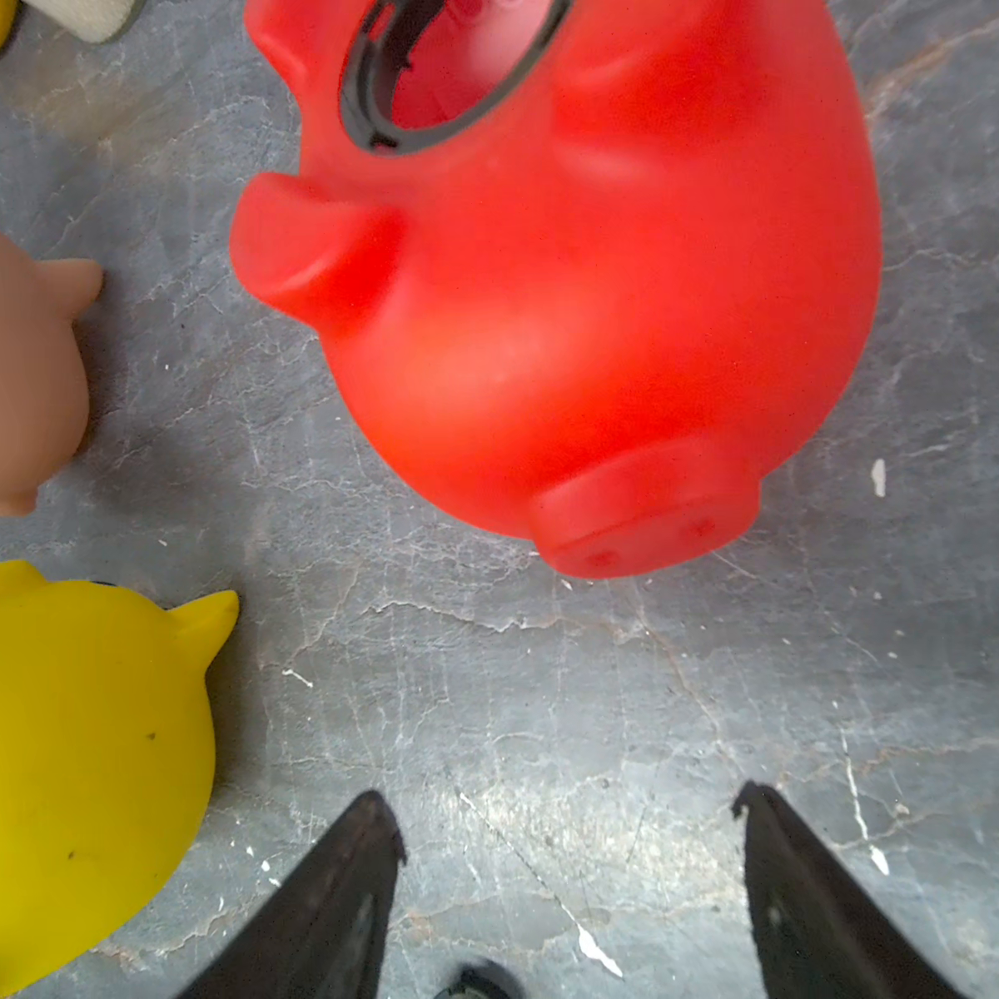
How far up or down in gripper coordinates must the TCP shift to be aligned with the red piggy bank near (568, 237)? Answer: Move the gripper 0.084m up.
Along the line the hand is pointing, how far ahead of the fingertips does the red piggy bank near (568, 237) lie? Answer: About 0.013m along the axis.
